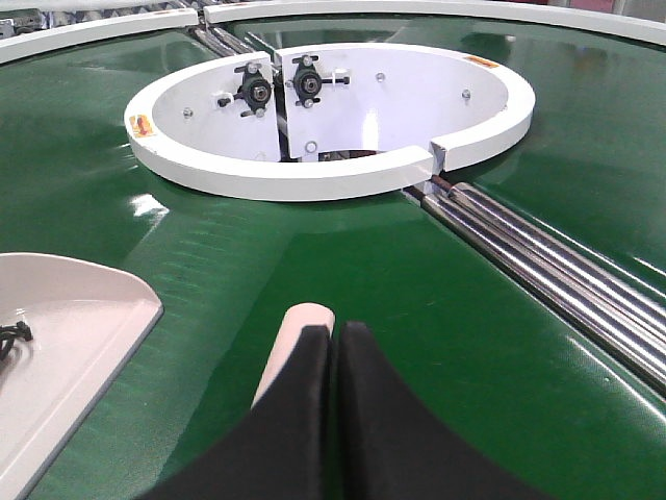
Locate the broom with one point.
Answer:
(295,340)

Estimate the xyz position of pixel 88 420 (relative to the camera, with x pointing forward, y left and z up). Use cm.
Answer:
(37.3, 17.6, -13.5)

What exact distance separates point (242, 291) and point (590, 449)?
0.306 meters

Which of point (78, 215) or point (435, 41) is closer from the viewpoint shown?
point (78, 215)

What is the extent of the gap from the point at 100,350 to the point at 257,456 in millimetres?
406

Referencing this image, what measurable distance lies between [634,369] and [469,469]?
40.1 cm

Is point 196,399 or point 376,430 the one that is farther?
point 196,399

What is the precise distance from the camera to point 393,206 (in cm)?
60.8

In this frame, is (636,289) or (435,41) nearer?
(636,289)

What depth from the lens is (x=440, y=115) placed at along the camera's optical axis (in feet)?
3.446

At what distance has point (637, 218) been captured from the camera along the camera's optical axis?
1.900 ft

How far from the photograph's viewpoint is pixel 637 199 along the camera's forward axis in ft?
2.014

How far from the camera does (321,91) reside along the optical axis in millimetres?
1108

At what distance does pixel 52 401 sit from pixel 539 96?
875 millimetres

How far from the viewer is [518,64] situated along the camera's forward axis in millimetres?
1104

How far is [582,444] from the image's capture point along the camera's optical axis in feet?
1.128

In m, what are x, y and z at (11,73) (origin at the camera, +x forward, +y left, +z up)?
(1.115, 0.691, 0.342)

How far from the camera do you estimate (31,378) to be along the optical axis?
0.404 metres

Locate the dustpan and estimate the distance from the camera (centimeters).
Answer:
[61,333], 44.4 centimeters
